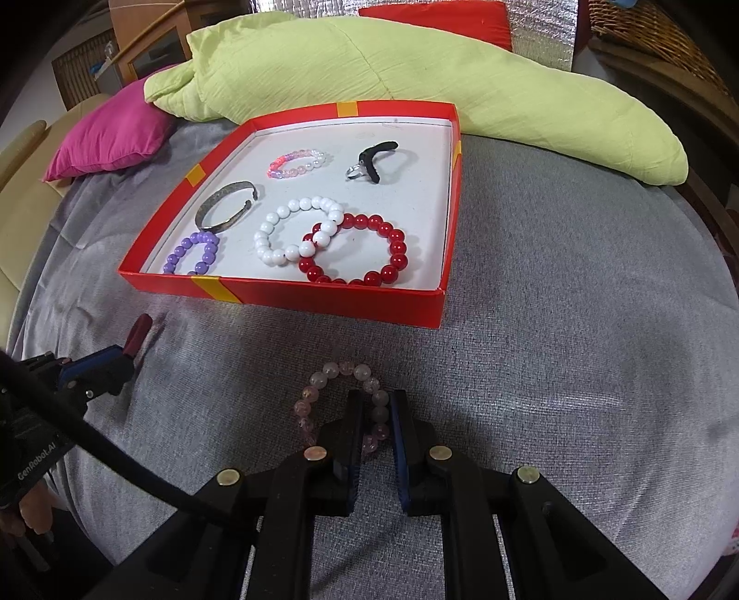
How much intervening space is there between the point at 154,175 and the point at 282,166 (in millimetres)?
360

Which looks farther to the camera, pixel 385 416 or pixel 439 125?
pixel 439 125

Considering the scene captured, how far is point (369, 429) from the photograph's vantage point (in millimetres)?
117

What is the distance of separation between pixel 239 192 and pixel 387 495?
26.7 cm

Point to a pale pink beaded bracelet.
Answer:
(333,375)

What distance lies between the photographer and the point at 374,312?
5.41 inches

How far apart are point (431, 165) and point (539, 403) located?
0.647ft

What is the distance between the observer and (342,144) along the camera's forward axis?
0.794ft

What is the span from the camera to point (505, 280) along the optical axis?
15.0 centimetres

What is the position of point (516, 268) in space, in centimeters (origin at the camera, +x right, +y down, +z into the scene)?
(8.6, -3.4, 15.4)

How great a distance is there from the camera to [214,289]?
5.93 inches

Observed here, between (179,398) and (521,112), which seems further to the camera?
(521,112)

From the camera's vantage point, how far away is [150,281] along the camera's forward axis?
0.536ft

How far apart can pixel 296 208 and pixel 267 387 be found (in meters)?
0.128

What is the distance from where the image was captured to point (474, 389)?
0.122 meters

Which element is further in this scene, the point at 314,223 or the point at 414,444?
the point at 314,223

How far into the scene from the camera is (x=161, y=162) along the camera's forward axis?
0.377 m

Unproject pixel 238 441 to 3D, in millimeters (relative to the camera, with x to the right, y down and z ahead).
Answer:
(-67, 57, 120)
